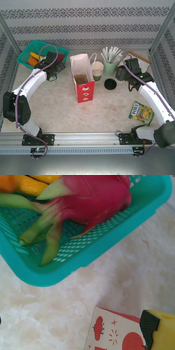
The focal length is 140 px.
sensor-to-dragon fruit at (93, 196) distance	19 cm
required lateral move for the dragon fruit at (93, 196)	Right
